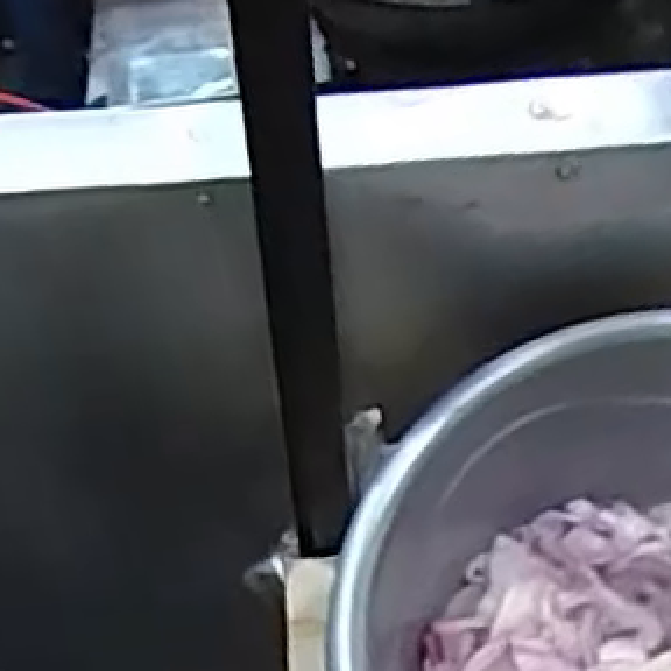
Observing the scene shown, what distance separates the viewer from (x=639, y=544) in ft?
2.393

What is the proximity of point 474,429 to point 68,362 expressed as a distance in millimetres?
206

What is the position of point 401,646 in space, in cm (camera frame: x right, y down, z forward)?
(3.3, 15.1, 68.7)

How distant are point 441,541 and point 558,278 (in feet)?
0.479

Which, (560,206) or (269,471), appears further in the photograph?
(269,471)

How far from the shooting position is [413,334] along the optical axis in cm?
72.6

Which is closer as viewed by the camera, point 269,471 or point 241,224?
point 241,224

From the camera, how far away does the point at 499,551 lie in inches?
28.40

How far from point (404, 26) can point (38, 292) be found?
66.0 centimetres

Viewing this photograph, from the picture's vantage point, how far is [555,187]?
2.187ft

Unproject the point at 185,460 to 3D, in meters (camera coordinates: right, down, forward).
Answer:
(-0.080, 0.067, 0.773)

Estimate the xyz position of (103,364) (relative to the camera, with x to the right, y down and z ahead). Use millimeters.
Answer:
(-114, 14, 719)

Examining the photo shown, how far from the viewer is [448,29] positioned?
4.110ft

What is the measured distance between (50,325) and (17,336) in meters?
0.019

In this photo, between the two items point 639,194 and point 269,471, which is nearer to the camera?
point 639,194

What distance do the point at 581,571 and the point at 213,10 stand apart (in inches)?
42.03

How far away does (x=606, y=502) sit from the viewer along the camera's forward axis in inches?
28.97

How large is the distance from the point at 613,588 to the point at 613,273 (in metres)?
0.161

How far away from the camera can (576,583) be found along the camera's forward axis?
0.708 meters

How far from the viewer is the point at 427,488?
26.88 inches

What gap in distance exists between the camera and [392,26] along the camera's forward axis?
125.2 centimetres
